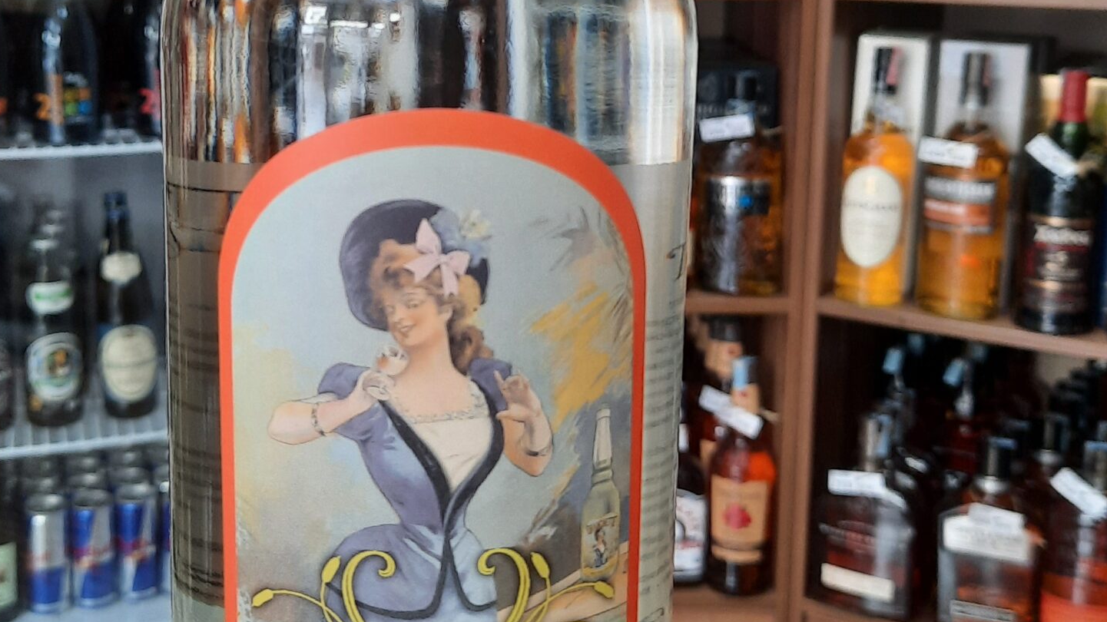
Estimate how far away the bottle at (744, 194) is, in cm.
167.5
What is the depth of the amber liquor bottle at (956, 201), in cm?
158.0
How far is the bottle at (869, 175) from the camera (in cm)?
163.9
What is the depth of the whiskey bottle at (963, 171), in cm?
158.0
